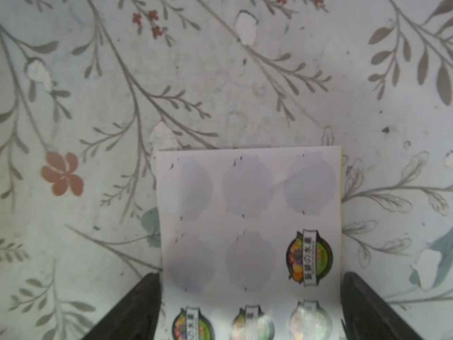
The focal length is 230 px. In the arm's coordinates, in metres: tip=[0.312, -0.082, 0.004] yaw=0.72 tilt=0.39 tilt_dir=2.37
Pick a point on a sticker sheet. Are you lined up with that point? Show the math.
Sticker sheet: pixel (249, 206)
Where the gripper would land: (256, 284)
Offset right in the picture: about -0.002 m
Offset up in the picture: about 0.031 m
Picture right, in the arm's axes = (cos(yaw), sin(yaw)) = (cos(0.72), sin(0.72)) = (0.752, 0.659)
Picture up, in the arm's axes = (-sin(yaw), cos(yaw)) = (-0.659, 0.752)
Move = offset right * picture right + offset up * picture up = -0.002 * (0.752, 0.659) + 0.031 * (-0.659, 0.752) = (-0.022, 0.022) m
Target = tip + move = (0.312, -0.082) + (-0.022, 0.022) = (0.290, -0.060) m
Length of the move = sqrt((-0.022)^2 + 0.022^2) = 0.031 m
Lined up (within 0.02 m)? 0.031 >= 0.02, so no
